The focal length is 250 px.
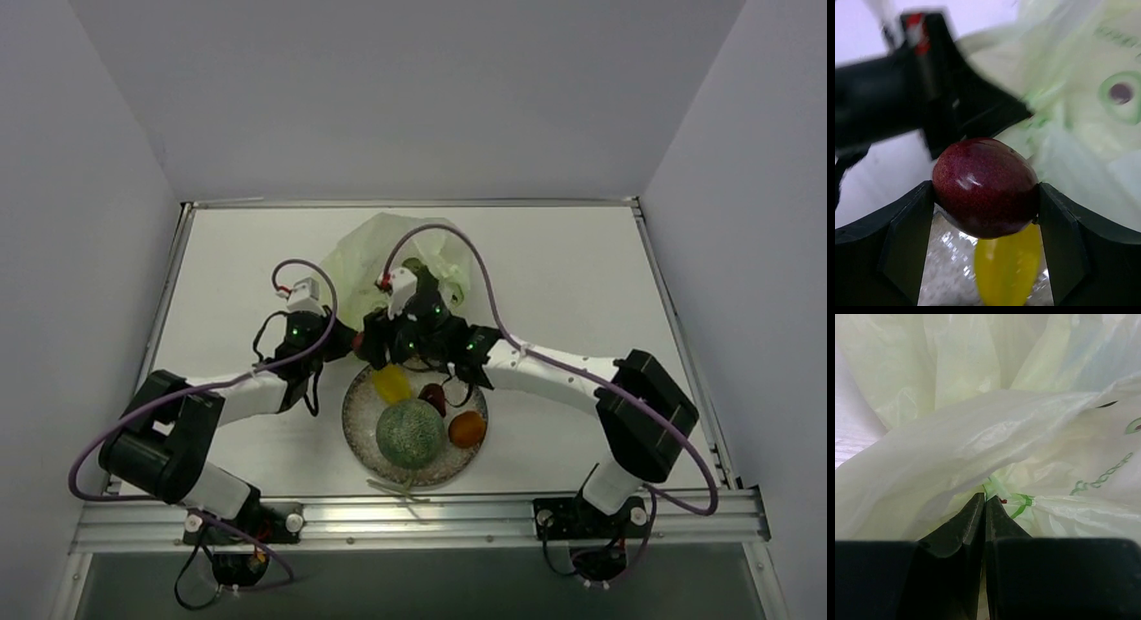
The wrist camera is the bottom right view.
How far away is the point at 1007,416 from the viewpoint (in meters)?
0.15

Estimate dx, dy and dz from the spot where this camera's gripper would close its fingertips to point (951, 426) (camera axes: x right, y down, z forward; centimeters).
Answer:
(-2.1, -4.4, 0.4)

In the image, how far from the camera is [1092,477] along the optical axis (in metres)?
0.21

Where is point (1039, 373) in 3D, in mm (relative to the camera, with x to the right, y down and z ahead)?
(37, -68, 180)

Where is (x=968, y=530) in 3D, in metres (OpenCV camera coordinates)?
(-0.007, 0.023, 0.088)

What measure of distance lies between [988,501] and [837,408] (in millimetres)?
120

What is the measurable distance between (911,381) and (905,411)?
2.2 centimetres

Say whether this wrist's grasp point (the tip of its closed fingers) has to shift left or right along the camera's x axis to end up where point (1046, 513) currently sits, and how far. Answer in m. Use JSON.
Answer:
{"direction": "right", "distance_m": 0.045}

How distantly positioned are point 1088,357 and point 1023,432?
0.10m

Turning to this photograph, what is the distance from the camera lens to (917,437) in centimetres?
15.0

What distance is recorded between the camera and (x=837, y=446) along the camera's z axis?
0.533ft

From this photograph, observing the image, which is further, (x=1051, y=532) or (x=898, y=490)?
(x=1051, y=532)

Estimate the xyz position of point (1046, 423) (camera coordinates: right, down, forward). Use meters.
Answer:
(0.039, -0.029, 0.164)

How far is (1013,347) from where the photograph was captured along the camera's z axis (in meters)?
0.19

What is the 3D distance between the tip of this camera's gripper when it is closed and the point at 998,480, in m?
0.02

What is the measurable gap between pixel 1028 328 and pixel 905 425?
0.12 m

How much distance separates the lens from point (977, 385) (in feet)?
0.58

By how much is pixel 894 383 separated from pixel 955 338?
5.4 centimetres

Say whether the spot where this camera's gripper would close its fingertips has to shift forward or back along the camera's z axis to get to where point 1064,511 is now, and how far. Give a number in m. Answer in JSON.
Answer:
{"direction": "forward", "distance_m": 0.040}

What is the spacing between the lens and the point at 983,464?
15.4 cm

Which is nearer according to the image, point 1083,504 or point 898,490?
point 898,490

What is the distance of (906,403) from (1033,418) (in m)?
0.09

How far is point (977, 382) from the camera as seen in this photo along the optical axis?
176mm

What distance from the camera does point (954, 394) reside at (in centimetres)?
17.2
